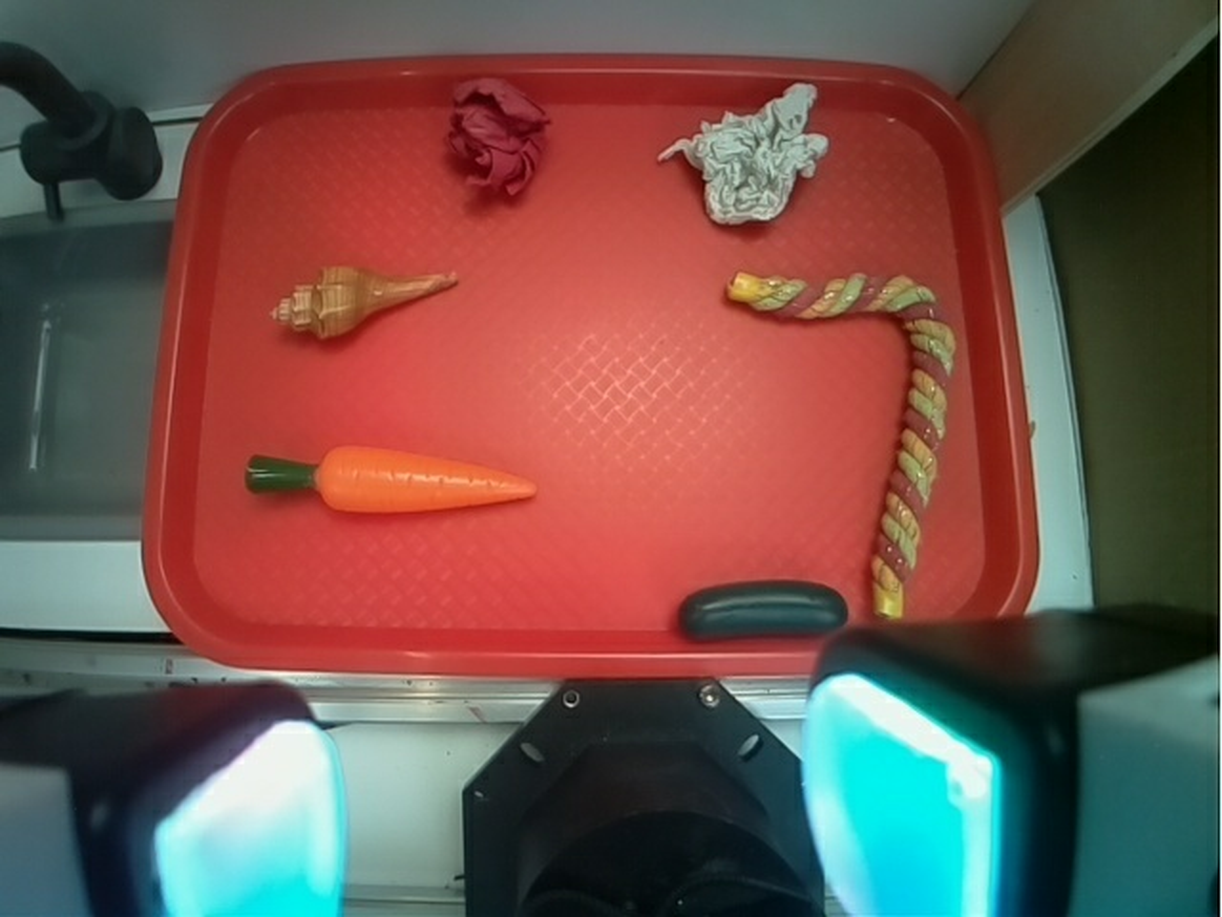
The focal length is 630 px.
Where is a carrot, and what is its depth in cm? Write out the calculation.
Position in the image: (411, 480)
Edges: (245, 480), (526, 480)
Apparent size = 526 − 245 = 281 px
Actual size ≈ 12.5 cm
Depth = focal length × actual size ÷ apparent size = 630 × 12.5 ÷ 281 = 28.0 cm
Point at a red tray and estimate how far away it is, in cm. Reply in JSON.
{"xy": [611, 421], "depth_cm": 29.3}
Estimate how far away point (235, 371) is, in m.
0.296
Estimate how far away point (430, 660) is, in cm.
26.7
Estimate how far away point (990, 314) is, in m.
0.286
